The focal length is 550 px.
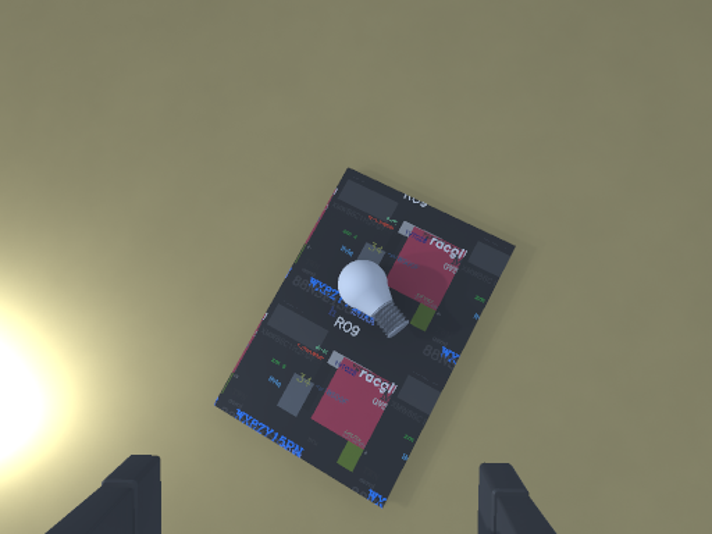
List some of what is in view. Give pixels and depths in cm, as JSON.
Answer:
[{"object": "book", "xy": [342, 358], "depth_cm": 35.0}, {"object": "bulb", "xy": [370, 295], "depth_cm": 32.9}]

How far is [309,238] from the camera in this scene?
37.0cm

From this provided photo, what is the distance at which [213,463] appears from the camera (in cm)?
35.6

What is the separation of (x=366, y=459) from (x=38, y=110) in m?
0.364

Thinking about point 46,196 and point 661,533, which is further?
point 46,196

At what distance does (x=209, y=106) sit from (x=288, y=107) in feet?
0.201

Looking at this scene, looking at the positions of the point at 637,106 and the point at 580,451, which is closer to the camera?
the point at 580,451

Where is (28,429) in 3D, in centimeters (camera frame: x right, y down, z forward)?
(-22.5, 11.1, 37.7)

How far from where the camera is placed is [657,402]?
12.97 inches

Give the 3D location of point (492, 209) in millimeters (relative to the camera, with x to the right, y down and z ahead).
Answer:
(92, -39, 367)

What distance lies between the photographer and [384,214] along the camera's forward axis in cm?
36.6

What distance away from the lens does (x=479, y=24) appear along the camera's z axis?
39.7 centimetres

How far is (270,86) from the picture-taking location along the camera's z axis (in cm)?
40.9

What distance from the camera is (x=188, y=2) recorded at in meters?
0.434

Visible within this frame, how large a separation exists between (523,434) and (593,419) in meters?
0.042

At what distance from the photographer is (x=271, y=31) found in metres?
0.419

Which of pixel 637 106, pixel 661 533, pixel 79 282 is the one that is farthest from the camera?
pixel 79 282

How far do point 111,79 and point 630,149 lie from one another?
384 millimetres
